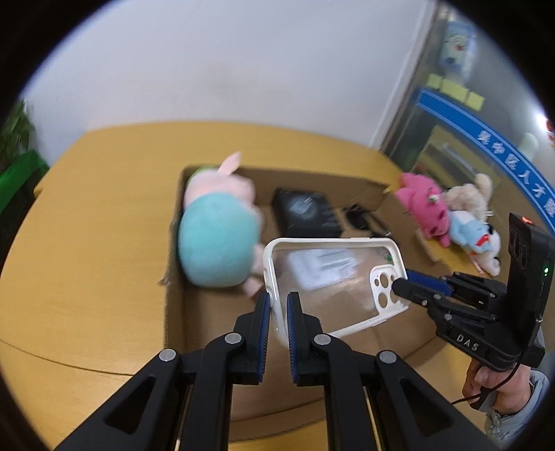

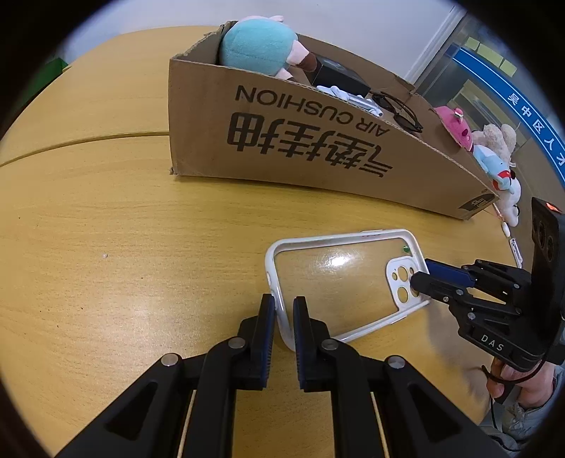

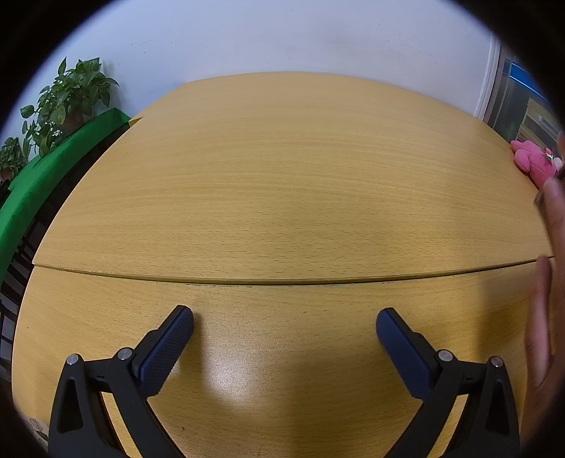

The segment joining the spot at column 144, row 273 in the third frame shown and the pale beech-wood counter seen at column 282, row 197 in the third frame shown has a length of 0.11 meters.
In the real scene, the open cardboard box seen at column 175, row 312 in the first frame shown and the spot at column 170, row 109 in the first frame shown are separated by 0.73 meters, point to point.
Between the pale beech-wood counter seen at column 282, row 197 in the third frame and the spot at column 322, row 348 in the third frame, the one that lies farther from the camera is the pale beech-wood counter seen at column 282, row 197 in the third frame.
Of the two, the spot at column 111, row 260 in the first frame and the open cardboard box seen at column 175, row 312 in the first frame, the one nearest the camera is the open cardboard box seen at column 175, row 312 in the first frame.
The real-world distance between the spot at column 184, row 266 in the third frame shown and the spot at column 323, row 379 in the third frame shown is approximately 0.11 meters.
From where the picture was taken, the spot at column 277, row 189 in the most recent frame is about 0.17 meters away.
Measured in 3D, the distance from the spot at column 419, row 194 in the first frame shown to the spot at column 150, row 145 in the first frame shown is 0.76 meters.
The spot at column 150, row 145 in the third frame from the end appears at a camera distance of 0.48 meters.
